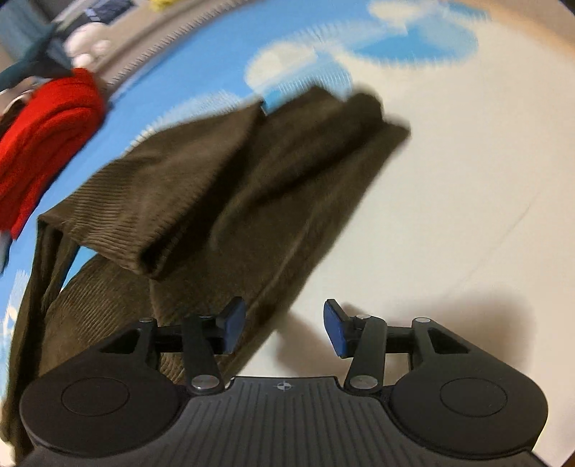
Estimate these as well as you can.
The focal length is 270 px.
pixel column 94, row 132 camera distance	61cm
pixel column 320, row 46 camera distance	37cm
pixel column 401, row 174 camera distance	21cm
